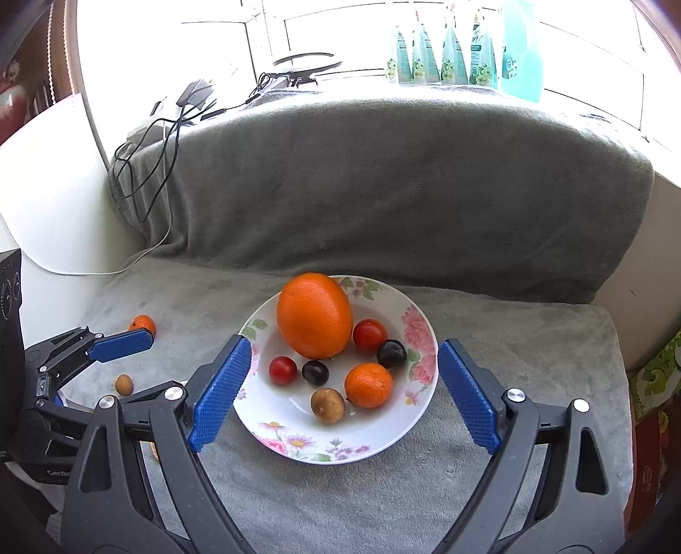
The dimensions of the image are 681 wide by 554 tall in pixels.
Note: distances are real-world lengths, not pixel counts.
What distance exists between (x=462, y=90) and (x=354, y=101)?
118 millimetres

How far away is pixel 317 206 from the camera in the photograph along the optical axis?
0.28 meters

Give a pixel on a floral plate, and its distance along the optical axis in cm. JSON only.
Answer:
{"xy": [294, 420], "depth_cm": 18.4}

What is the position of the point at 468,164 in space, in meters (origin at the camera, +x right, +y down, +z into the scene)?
(0.109, -0.091, 0.195)

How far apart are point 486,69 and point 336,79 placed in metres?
0.52

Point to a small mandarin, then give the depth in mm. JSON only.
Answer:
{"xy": [368, 385], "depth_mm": 179}

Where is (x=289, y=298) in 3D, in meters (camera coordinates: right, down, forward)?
(-0.044, 0.024, 0.212)

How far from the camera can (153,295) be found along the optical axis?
1.080 ft

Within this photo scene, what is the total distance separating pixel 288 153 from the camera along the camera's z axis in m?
0.24

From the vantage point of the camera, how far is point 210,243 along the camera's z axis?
37.6 centimetres

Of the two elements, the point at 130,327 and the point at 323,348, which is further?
the point at 130,327

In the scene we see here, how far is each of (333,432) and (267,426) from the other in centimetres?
5.1

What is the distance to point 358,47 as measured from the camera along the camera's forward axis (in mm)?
710

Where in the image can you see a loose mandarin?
(143, 324)

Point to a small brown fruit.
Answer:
(124, 385)

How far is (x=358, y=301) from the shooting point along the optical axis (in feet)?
0.85

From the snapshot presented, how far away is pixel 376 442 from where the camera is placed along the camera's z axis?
15.2 cm

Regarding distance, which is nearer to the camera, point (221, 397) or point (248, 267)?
point (221, 397)

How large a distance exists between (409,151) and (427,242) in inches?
3.86

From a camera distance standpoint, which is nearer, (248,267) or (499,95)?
(499,95)

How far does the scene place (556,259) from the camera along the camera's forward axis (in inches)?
8.43
